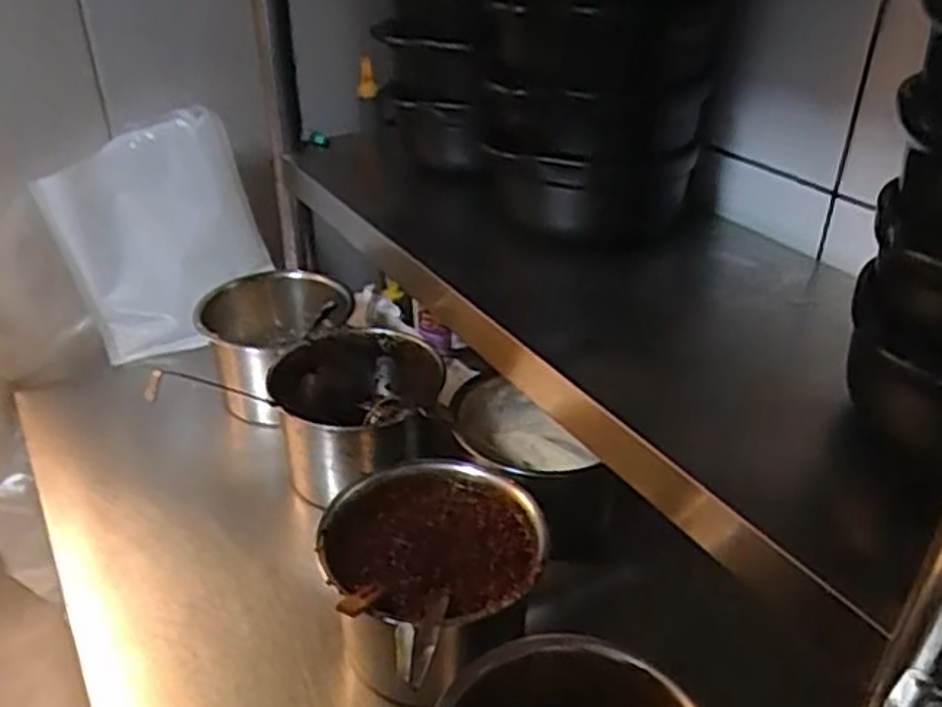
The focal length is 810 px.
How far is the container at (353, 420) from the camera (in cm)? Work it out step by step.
Endpoints: (326, 333), (326, 507)
Real size ≈ 15.9 cm
Size in pixels = 507 - 333 = 174 px
Distance = focal length × real size / size in pixels = 810 × 15.9 / 174 = 74.0 cm
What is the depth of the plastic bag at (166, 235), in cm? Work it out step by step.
Endpoints: (110, 140), (205, 344)
Real size ≈ 25.0 cm
Size in pixels = √((205 - 110)² + (344 - 140)²) = 225 px
Distance = focal length × real size / size in pixels = 810 × 25.0 / 225 = 90.0 cm
